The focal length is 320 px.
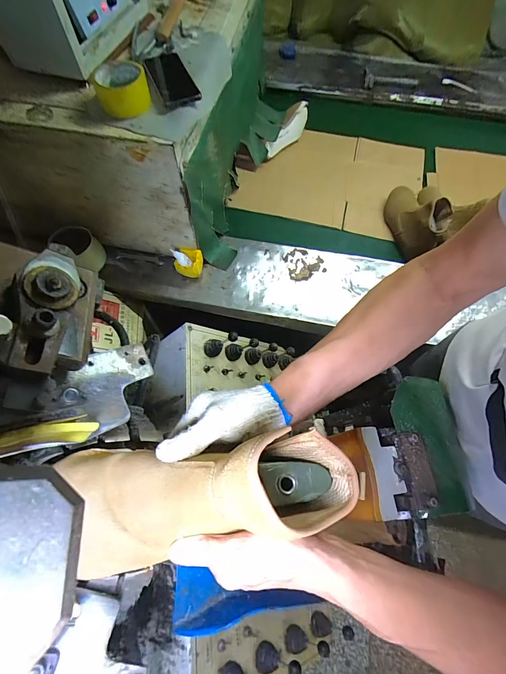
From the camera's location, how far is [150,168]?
636 mm

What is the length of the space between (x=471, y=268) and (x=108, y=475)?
40.2 centimetres

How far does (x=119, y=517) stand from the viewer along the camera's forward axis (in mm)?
278

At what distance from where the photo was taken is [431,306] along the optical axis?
364 mm

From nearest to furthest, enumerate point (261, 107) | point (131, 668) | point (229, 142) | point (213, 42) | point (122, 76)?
point (131, 668) → point (122, 76) → point (213, 42) → point (229, 142) → point (261, 107)

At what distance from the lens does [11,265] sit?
281 mm

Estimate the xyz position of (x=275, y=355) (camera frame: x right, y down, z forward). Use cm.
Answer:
(5.6, 4.8, 80.6)

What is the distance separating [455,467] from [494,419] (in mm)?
79

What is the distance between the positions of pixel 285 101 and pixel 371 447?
1.245 m

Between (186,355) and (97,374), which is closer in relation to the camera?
(97,374)

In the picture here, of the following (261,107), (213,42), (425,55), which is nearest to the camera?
(213,42)

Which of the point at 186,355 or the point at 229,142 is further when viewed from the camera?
the point at 229,142

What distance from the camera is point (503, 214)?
10.68 inches

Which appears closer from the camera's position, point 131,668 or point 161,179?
point 131,668

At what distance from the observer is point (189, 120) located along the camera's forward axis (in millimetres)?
621

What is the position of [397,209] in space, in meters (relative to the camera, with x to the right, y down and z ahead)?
(0.455, -0.402, 0.998)

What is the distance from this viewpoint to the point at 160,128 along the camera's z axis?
605 millimetres

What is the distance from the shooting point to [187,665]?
0.471 meters

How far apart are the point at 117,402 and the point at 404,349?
1.110 ft

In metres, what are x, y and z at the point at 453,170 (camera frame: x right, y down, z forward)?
(0.639, -0.531, 1.012)

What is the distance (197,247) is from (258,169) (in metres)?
0.450

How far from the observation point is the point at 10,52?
0.633m

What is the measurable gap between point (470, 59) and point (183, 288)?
6.290 feet
